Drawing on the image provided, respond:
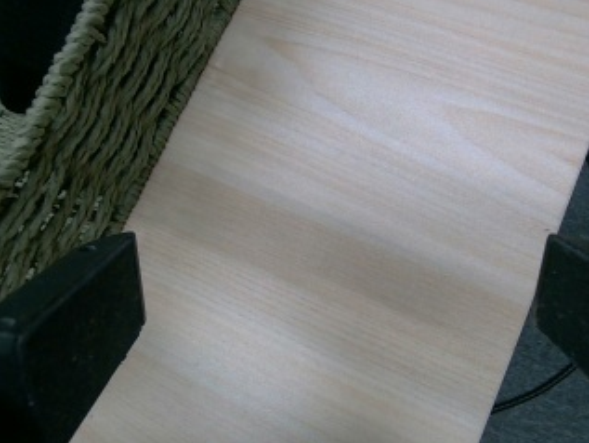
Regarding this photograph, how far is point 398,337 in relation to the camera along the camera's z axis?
159 millimetres

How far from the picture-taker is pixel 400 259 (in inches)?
6.44

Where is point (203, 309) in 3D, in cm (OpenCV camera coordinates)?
(-3.9, 3.8, 17.3)

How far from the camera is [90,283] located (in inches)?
2.78

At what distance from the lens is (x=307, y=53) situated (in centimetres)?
18.3

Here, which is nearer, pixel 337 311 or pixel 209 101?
pixel 337 311

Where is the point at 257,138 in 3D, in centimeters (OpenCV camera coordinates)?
(-1.6, -3.7, 18.0)

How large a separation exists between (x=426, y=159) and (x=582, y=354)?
0.340 feet

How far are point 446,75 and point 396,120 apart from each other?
29 mm

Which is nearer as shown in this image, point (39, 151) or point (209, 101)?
point (39, 151)

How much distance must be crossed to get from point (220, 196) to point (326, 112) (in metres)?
0.059

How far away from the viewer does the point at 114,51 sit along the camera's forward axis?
0.433 ft

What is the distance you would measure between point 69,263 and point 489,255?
146mm

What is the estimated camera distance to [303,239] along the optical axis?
171mm

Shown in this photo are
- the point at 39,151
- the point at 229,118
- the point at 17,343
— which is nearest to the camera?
the point at 17,343

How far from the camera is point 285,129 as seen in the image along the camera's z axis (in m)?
0.179

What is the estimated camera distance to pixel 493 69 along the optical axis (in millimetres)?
169
